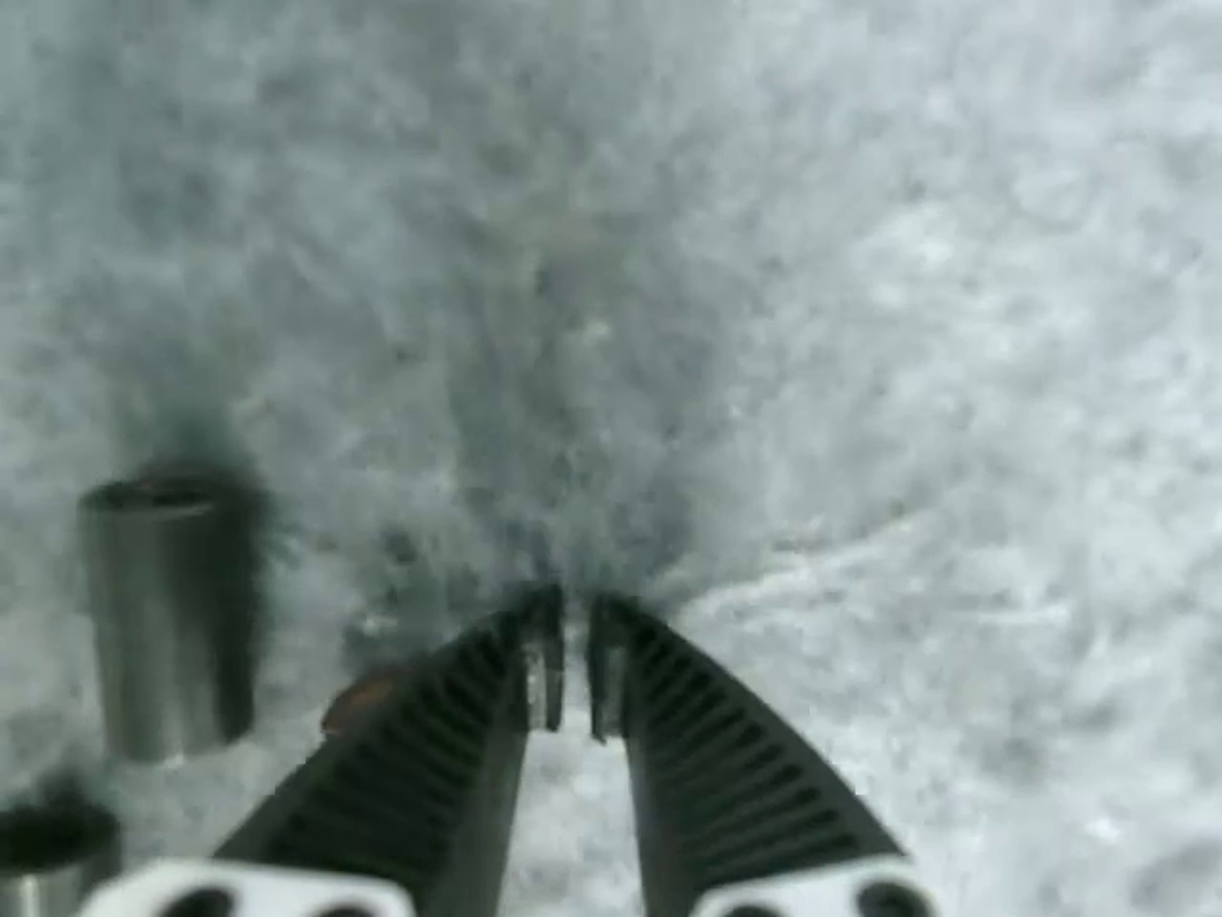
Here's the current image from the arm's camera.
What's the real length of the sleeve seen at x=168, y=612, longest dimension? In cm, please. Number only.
3.8
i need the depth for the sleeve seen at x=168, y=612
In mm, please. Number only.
109
